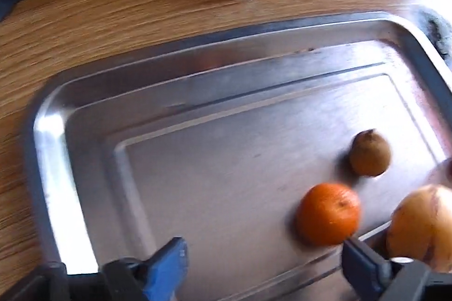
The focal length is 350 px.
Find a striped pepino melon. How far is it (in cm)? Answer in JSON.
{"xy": [427, 226], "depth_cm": 15.7}
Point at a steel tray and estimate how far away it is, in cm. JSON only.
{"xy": [46, 135], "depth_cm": 16.4}
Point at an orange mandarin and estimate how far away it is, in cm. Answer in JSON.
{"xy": [330, 214], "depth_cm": 16.9}
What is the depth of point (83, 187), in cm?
16.9
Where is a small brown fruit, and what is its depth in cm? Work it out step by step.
Pixel: (370, 153)
Edges: (369, 129), (369, 176)
Size in the image = 176 - 129 = 47 px
True size: about 2.8 cm
Depth = focal length * true size / size in the image = 350 * 2.8 / 47 = 20.9 cm
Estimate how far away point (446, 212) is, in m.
0.155
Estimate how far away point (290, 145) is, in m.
0.208
